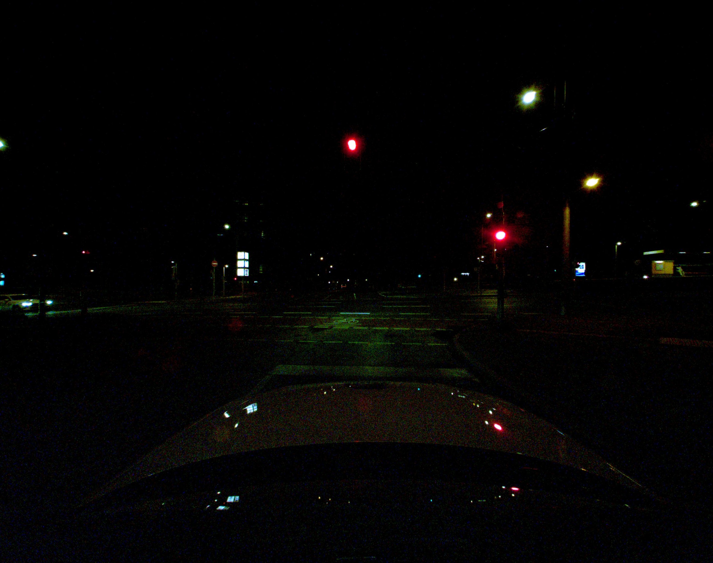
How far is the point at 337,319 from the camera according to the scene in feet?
36.6

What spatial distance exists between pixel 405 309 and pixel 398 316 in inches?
108

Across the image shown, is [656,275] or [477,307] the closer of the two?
[477,307]

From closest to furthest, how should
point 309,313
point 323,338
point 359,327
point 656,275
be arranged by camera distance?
point 323,338 → point 359,327 → point 309,313 → point 656,275

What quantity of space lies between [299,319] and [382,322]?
3.48 m

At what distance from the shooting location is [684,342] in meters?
5.71

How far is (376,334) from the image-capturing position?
8.05 m

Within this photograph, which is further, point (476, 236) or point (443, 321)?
point (476, 236)

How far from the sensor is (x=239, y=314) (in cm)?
1347

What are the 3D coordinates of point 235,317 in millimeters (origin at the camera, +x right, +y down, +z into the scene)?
(-5579, 1663, 11823)

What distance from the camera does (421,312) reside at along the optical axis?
542 inches

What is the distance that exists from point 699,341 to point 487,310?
8.68m

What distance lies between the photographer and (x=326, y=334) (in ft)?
26.2

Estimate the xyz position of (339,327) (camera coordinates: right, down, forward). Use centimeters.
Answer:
(-77, 162, 925)

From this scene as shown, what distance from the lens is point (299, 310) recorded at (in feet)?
47.9

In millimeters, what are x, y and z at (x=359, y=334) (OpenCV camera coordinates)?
(-55, 1603, 7869)

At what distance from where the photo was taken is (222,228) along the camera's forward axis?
60.2 m

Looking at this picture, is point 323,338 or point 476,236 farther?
point 476,236

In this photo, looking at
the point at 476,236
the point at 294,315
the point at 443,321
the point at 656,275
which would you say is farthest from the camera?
the point at 476,236

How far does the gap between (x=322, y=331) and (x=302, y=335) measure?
885 millimetres

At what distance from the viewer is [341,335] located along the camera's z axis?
788 centimetres

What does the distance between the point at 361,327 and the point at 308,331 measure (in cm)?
182

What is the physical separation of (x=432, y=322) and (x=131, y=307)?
80.5 ft
